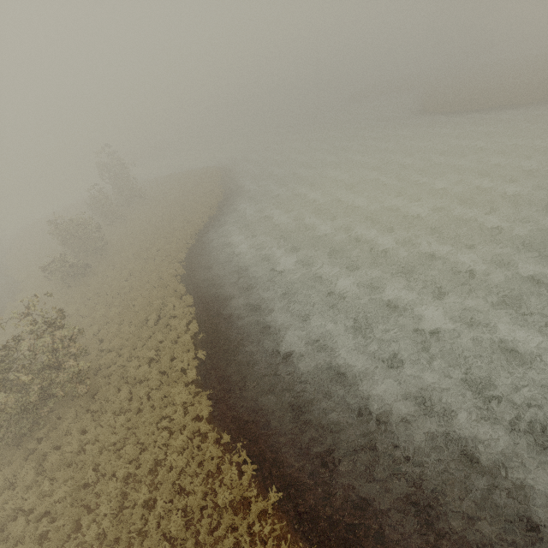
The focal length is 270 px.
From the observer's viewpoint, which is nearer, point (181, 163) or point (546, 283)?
point (546, 283)

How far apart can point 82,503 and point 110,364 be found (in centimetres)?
660

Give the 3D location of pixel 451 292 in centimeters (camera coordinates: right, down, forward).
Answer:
(965, 100, 1488)

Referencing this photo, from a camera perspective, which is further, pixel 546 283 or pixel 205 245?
pixel 205 245

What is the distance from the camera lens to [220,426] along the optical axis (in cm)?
1174

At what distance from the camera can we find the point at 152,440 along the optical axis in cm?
1184

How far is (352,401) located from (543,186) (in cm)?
2305

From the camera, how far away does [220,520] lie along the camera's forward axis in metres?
8.97

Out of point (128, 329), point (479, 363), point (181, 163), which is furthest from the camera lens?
point (181, 163)

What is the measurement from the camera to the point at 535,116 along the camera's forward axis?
3175 centimetres

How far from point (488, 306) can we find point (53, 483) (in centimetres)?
2104

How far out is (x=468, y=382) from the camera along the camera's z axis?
11.0m

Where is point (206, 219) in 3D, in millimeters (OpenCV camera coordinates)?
(-7172, -5801, 29234)

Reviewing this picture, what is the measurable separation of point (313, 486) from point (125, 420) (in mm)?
8959

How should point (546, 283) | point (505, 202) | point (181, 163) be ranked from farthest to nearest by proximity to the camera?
point (181, 163) > point (505, 202) > point (546, 283)

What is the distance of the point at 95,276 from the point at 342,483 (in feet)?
82.4

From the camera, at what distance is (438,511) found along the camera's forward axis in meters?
8.30

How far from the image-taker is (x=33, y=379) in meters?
12.7
